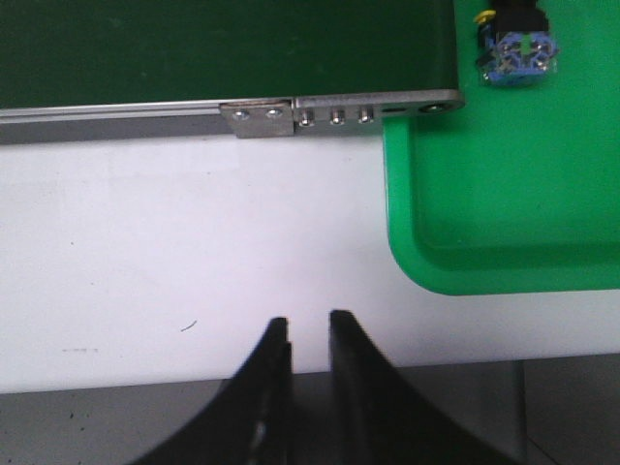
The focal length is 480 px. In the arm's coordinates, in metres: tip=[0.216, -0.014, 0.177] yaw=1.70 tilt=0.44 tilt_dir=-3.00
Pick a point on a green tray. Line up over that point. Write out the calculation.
Green tray: pixel (505, 183)
Spot straight below the gripper: (318, 297)
Error right in the image ≈ 0.113 m
Error up in the image ≈ 0.066 m
Image right, in the arm's axes = (cos(yaw), sin(yaw)) = (cos(1.70), sin(1.70)) = (-0.129, 0.992)
Image up, in the arm's axes = (-sin(yaw), cos(yaw)) = (-0.992, -0.129)
Move = error right · image right + error up · image up = 0.113 · (-0.129, 0.992) + 0.066 · (-0.992, -0.129) = (-0.080, 0.104) m
Target = tip + move = (0.216, -0.014) + (-0.080, 0.104) = (0.136, 0.090) m
Length of the move = √((-0.080)² + 0.104²) = 0.131 m
Lined up before moving (within 0.02 m)? 0.131 ≥ 0.02, so no
